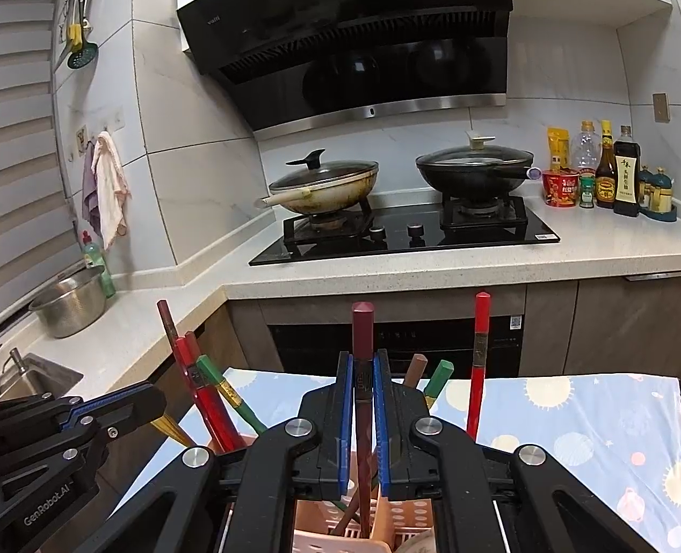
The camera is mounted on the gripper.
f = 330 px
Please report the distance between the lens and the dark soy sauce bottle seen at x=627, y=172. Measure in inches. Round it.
Roughly 25 inches
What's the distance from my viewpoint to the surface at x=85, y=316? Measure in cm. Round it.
Roughly 68 centimeters
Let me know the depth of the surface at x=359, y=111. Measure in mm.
Roughly 1006 millimeters
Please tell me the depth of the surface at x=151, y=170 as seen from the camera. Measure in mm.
Roughly 702 millimeters
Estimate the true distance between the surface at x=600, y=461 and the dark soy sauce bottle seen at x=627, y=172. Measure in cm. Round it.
Roughly 83 centimeters
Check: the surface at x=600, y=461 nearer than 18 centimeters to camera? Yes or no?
No
